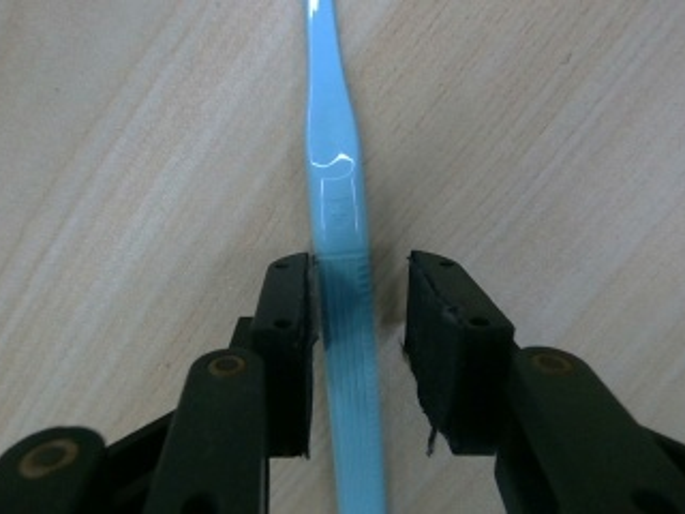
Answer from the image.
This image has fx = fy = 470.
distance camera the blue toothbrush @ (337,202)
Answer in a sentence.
From the viewpoint of this photo, the blue toothbrush @ (337,202) is 0.10 m away.
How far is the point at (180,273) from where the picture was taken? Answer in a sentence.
From the look of it, the point at (180,273) is 0.11 m from the camera.
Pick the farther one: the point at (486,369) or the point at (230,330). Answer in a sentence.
Depth comparison of the point at (486,369) and the point at (230,330): the farther is the point at (230,330).
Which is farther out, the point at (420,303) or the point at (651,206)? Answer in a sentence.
As for the point at (420,303) and the point at (651,206), the farther away is the point at (651,206).
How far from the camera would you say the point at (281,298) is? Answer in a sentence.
The camera sees the point at (281,298) at a depth of 0.08 m.
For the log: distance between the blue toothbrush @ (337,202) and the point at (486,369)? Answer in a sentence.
The point at (486,369) lies at a distance from the blue toothbrush @ (337,202) of about 0.05 m.
